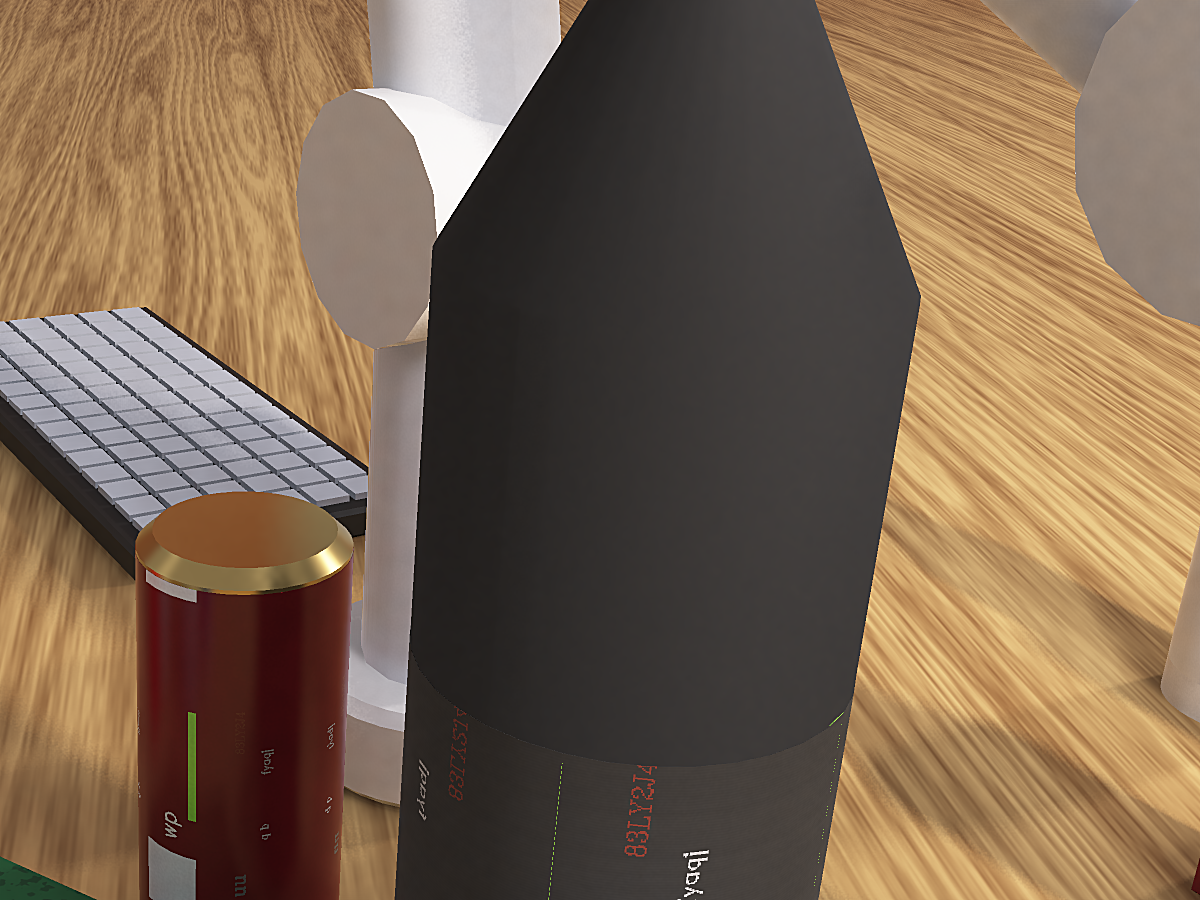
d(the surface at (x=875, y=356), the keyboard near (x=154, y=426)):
22.0 inches.
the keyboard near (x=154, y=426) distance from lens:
30.4 inches.
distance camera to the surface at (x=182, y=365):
33.7 inches.
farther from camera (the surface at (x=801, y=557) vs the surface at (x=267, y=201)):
The surface at (x=267, y=201).
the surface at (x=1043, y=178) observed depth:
64.3 inches.
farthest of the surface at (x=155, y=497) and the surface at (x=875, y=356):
The surface at (x=155, y=497).
